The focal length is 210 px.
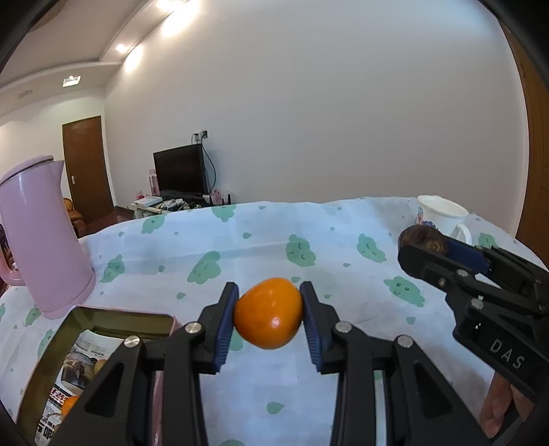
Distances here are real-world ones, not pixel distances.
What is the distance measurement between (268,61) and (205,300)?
1.54 m

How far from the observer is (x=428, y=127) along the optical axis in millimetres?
807

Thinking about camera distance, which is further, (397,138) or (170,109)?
(170,109)

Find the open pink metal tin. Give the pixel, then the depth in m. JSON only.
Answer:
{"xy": [103, 329], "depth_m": 0.170}

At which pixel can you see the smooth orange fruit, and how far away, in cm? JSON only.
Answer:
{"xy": [268, 313], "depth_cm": 9.0}

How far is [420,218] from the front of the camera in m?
0.28

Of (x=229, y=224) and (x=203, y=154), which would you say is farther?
(x=203, y=154)

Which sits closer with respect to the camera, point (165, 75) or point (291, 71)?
point (291, 71)

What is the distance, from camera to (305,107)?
1.14 meters

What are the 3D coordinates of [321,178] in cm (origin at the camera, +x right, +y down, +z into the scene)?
(33.7, -36.2, 128.1)

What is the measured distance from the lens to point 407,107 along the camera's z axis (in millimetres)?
825

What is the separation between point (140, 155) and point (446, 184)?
3173mm

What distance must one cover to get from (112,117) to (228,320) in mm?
4127

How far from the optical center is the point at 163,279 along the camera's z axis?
27.8 cm

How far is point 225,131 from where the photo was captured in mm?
1498

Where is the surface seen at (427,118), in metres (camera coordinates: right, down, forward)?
(0.889, -0.653, 0.788)

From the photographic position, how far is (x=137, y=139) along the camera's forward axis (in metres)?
2.18

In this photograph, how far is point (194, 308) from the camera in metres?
0.23

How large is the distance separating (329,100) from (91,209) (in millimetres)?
4186
